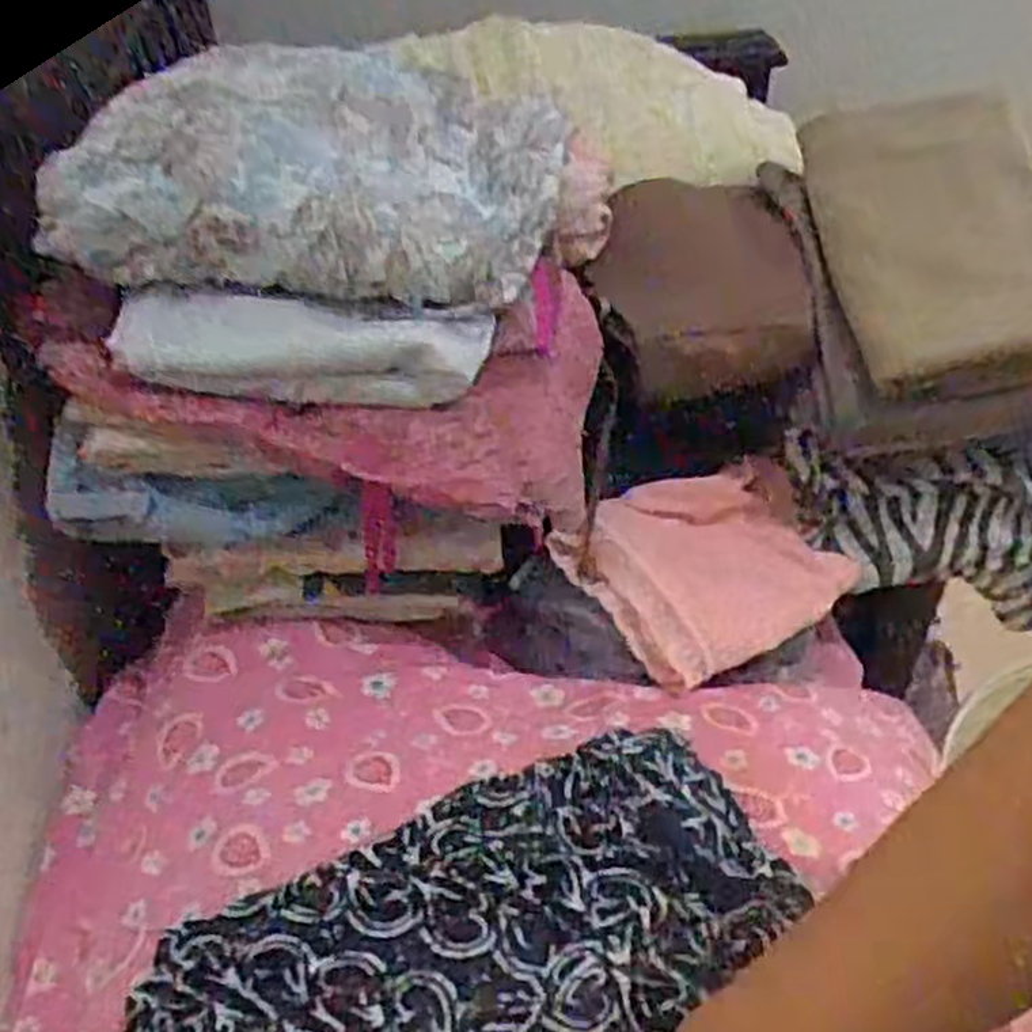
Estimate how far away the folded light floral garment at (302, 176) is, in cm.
60.3
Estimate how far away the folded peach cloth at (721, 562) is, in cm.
63.6
